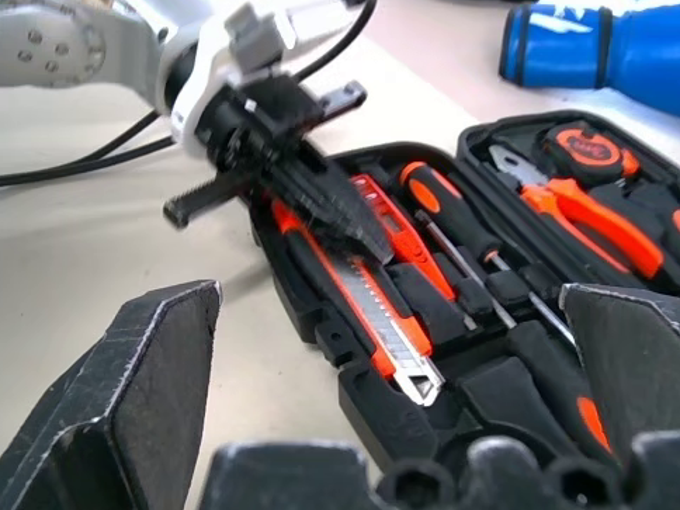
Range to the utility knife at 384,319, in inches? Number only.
10.3
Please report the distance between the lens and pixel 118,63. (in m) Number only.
0.279
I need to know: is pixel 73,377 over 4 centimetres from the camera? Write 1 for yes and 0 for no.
1
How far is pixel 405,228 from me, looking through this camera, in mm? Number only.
309
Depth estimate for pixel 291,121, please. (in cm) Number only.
25.3
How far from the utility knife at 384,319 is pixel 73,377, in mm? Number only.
205
